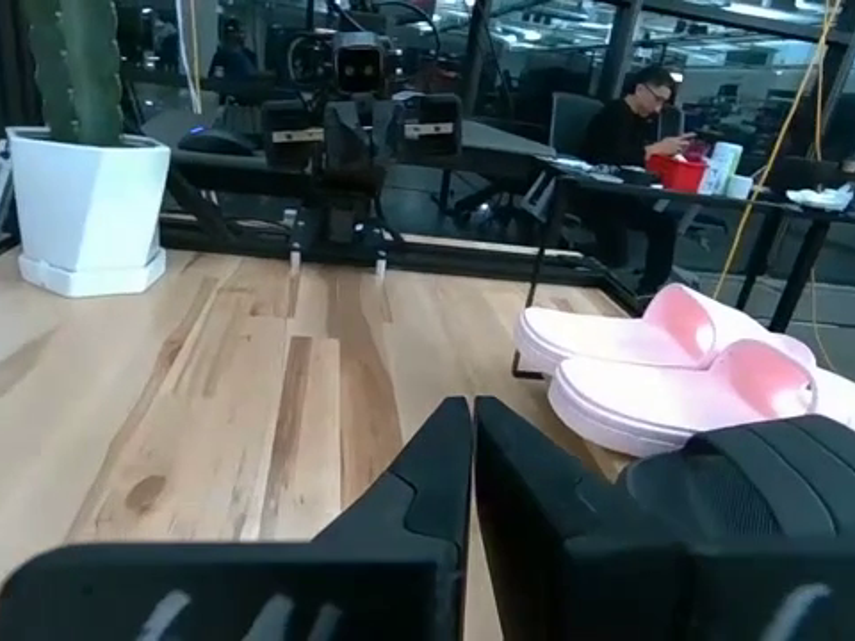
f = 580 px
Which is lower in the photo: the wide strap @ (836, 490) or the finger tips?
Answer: The wide strap @ (836, 490) is lower in the photo.
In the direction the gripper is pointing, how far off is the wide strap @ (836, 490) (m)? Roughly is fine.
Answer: Around 0.12 m forward.
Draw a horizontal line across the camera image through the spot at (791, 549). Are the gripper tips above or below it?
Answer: The gripper tips appear above the spot at (791, 549) in the camera image.
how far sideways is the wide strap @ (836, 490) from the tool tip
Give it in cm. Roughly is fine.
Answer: 18 cm right or so.
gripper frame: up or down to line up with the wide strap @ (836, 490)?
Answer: Move down.
